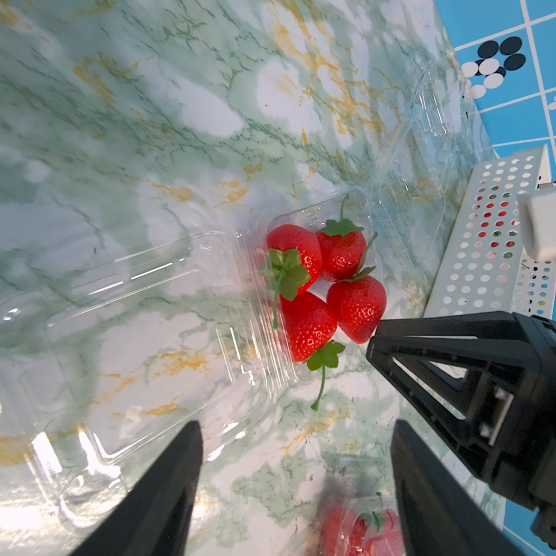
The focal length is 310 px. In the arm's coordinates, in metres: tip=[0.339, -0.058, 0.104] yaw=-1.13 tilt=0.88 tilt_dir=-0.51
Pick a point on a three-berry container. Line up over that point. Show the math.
Three-berry container: pixel (142, 342)
Going straight down, the gripper lands at: (167, 366)
Offset right in the picture ≈ -0.012 m
Offset up in the picture ≈ 0.014 m
Picture right, in the arm's axes = (cos(yaw), sin(yaw)) = (cos(-1.13), sin(-1.13)) = (0.427, -0.904)
Picture up, in the arm's axes = (-sin(yaw), cos(yaw)) = (0.904, 0.427)
Move = offset right * picture right + offset up * picture up = -0.012 * (0.427, -0.904) + 0.014 * (0.904, 0.427) = (0.008, 0.017) m
New position = tip + move = (0.339, -0.058) + (0.008, 0.017) = (0.347, -0.041) m
Length of the move = sqrt(0.008^2 + 0.017^2) = 0.019 m
Lined up before the move (within 0.02 m)? 0.019 < 0.02, so yes
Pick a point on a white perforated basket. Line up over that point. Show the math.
White perforated basket: pixel (487, 276)
Going straight down, the gripper lands at: (167, 366)
Offset right in the picture ≈ 0.318 m
Offset up in the picture ≈ 0.034 m
Picture right, in the arm's axes = (cos(yaw), sin(yaw)) = (cos(-1.13), sin(-1.13)) = (0.427, -0.904)
Picture up, in the arm's axes = (-sin(yaw), cos(yaw)) = (0.904, 0.427)
Move = offset right * picture right + offset up * picture up = 0.318 * (0.427, -0.904) + 0.034 * (0.904, 0.427) = (0.167, -0.273) m
New position = tip + move = (0.339, -0.058) + (0.167, -0.273) = (0.506, -0.331) m
Length of the move = sqrt(0.167^2 + (-0.273)^2) = 0.320 m
Lined up before the move (within 0.02 m)? 0.320 >= 0.02, so no
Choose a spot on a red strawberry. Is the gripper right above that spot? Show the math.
Red strawberry: pixel (357, 300)
Going straight down, the gripper lands at: (167, 366)
Offset right in the picture ≈ 0.100 m
Offset up in the picture ≈ 0.028 m
Picture right, in the arm's axes = (cos(yaw), sin(yaw)) = (cos(-1.13), sin(-1.13)) = (0.427, -0.904)
Picture up, in the arm's axes = (-sin(yaw), cos(yaw)) = (0.904, 0.427)
Move = offset right * picture right + offset up * picture up = 0.100 * (0.427, -0.904) + 0.028 * (0.904, 0.427) = (0.068, -0.078) m
New position = tip + move = (0.339, -0.058) + (0.068, -0.078) = (0.407, -0.136) m
Length of the move = sqrt(0.068^2 + (-0.078)^2) = 0.103 m
Lined up (within 0.02 m)? 0.103 >= 0.02, so no
